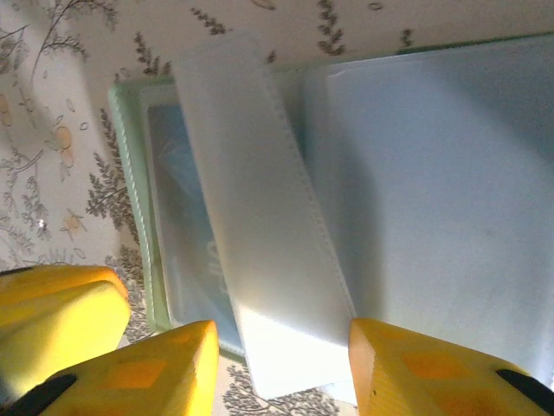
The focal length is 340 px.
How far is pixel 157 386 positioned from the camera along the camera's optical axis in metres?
0.060

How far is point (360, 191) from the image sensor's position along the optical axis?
0.306 feet

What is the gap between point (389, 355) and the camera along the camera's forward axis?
0.069 meters

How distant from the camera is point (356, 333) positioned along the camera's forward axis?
0.085m

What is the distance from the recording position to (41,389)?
0.060 meters

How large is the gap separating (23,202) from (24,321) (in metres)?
0.143

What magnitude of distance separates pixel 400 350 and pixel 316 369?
4.6 centimetres

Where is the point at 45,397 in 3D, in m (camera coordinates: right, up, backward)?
(-0.041, -0.033, -0.058)

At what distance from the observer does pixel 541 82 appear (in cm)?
6.9

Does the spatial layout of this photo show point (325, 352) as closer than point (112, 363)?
No

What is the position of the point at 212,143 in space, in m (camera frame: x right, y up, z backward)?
(-0.021, 0.020, -0.105)

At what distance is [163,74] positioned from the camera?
0.122 metres

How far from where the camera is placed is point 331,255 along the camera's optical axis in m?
0.099

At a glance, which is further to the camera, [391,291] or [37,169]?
[37,169]

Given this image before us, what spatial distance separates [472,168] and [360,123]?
29 mm

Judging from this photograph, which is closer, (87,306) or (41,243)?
(87,306)
